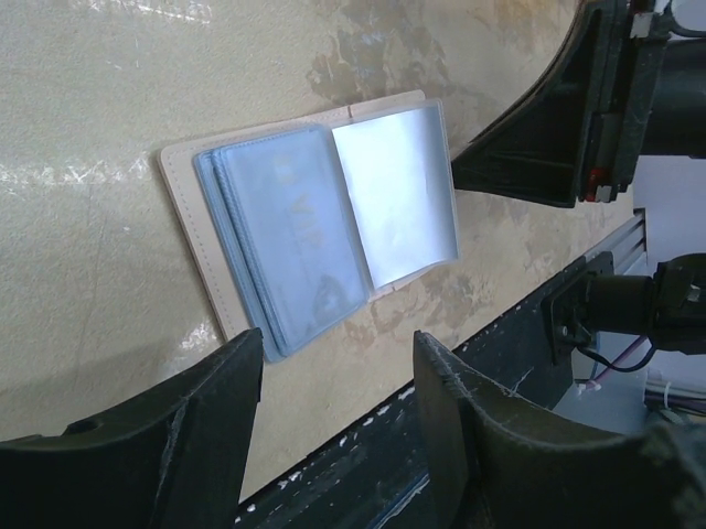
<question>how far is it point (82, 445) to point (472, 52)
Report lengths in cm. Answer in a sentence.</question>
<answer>As the crow flies, point (82, 445) to point (472, 52) is 34.1 centimeters.</answer>
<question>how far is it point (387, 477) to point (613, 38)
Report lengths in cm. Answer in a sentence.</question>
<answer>As the crow flies, point (387, 477) to point (613, 38) is 25.9 centimeters.</answer>
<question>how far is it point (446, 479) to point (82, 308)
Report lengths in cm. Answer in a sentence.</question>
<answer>As the crow flies, point (446, 479) to point (82, 308) is 13.0 centimeters.</answer>
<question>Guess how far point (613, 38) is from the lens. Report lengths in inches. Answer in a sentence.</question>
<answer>Relative to the camera, point (613, 38) sits at a depth of 7.6 inches.</answer>
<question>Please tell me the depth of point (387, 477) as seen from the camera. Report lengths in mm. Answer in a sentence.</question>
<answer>In this image, the depth of point (387, 477) is roughly 258 millimeters.</answer>
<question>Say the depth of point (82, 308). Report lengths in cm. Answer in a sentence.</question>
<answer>From where the picture was taken, point (82, 308) is about 14.6 centimeters away.</answer>
